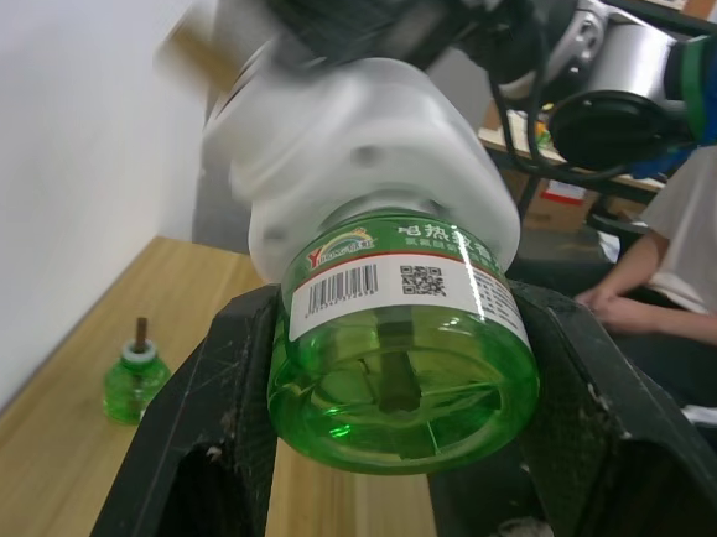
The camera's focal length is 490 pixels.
From the viewpoint of this photo, the spot at (411, 123) is 9.2 centimetres away.
The spot at (582, 107) has a depth from the camera of 24.3 centimetres.
The spot at (230, 484) sits 6.0 centimetres from the camera.
The scene depth at the spot at (525, 449) is 8.0 centimetres.
From the viewpoint of this photo, the spot at (394, 188) is 9.6 centimetres away.
The estimated depth of the spot at (443, 380) from the camera is 7.0 centimetres.
Measured in 3D, the distance from the spot at (394, 188) to the spot at (525, 449) is 5.2 centimetres.
The spot at (188, 361) sits 6.8 centimetres from the camera.
